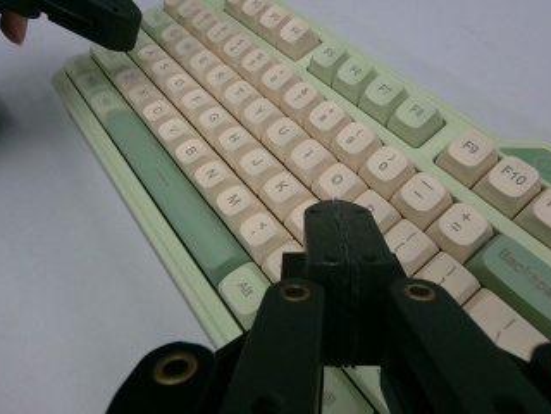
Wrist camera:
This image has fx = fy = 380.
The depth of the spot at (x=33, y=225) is 22 cm.
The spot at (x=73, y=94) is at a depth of 23 cm.
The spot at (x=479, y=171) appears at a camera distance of 14 cm.
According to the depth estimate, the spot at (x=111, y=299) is 18 cm from the camera.
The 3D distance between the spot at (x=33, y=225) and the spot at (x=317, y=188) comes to 16 cm.
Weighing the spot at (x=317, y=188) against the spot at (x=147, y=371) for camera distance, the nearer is the spot at (x=147, y=371).
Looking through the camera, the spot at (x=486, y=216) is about 14 cm away.
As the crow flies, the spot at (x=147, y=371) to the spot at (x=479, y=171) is 14 cm.
